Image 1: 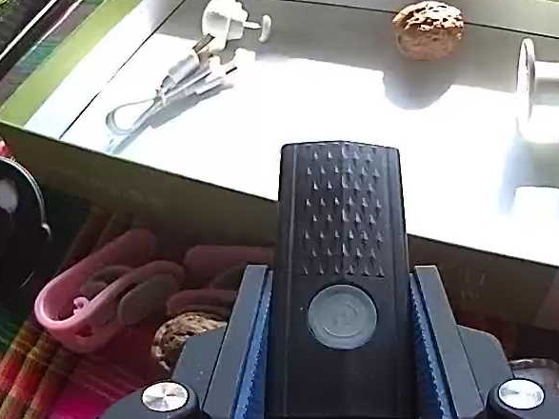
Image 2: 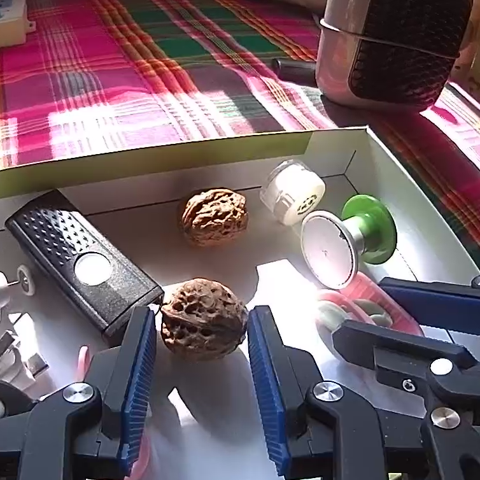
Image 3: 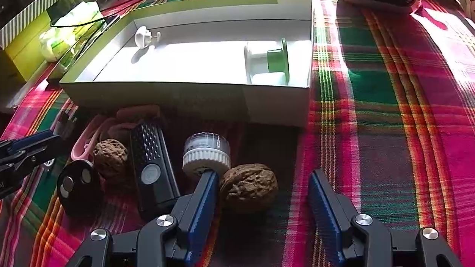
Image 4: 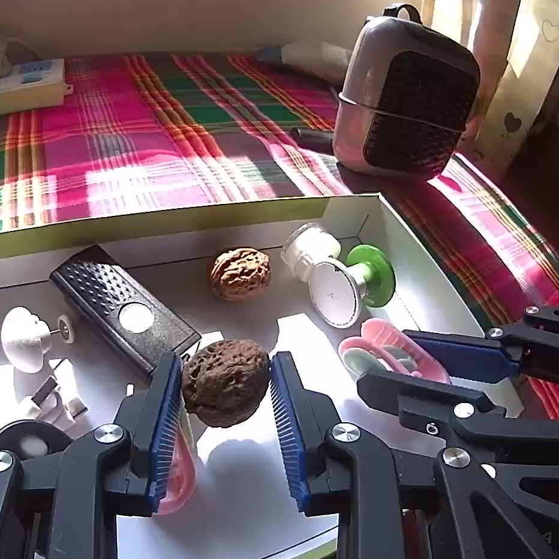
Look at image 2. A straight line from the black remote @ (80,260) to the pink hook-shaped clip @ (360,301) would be 11cm long.
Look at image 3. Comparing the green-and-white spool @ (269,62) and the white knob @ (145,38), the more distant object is the white knob.
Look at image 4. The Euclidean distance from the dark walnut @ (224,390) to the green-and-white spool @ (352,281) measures 8cm.
